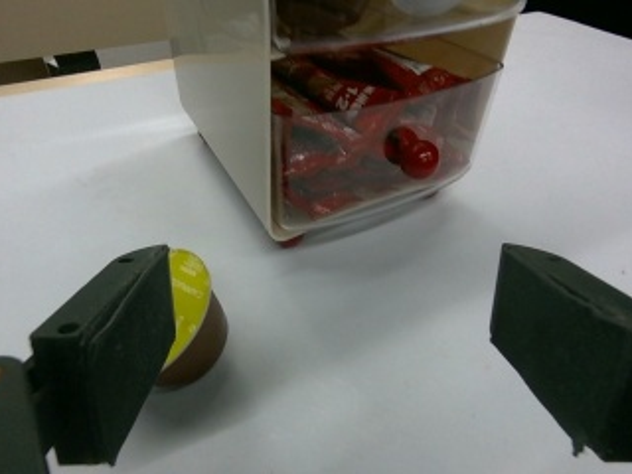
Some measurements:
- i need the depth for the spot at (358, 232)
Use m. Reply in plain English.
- Looking through the camera, the spot at (358, 232) is about 0.237 meters away.
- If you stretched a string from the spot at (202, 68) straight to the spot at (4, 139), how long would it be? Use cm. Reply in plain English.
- The spot at (202, 68) and the spot at (4, 139) sit about 19.0 centimeters from each other.
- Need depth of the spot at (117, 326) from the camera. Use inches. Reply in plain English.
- The depth of the spot at (117, 326) is 2.8 inches.
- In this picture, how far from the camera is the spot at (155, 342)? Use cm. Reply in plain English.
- Relative to the camera, the spot at (155, 342) sits at a depth of 8.7 centimeters.
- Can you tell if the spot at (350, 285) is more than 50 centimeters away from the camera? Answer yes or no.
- no
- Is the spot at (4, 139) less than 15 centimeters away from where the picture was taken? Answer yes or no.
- no
